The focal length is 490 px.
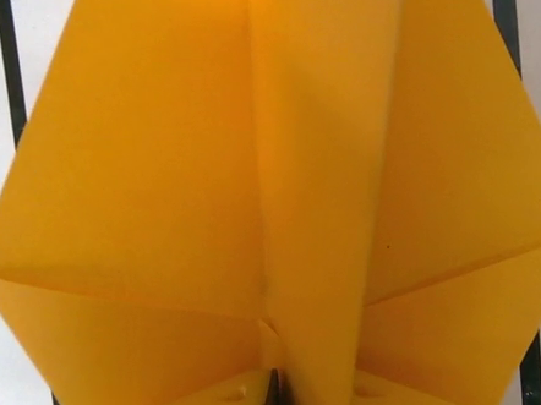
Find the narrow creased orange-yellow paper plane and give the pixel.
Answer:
(263, 159)

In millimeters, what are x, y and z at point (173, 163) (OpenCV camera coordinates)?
(-18, -7, 88)

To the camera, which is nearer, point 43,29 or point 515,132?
point 515,132

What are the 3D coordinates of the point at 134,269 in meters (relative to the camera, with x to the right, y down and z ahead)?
(-0.025, 0.012, 0.088)

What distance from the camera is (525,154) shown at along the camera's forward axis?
0.083 m

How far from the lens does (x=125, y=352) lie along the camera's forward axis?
9.0 cm

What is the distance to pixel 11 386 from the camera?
0.372ft

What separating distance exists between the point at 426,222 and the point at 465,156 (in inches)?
0.53

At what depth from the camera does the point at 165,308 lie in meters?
0.089

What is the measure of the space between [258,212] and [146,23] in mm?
39

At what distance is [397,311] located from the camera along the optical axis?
0.084 metres

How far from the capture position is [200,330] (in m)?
0.090

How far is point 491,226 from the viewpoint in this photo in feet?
0.275

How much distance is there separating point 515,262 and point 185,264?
2.35 inches

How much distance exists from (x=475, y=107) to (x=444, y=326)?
0.039 metres

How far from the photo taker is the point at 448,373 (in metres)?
0.087
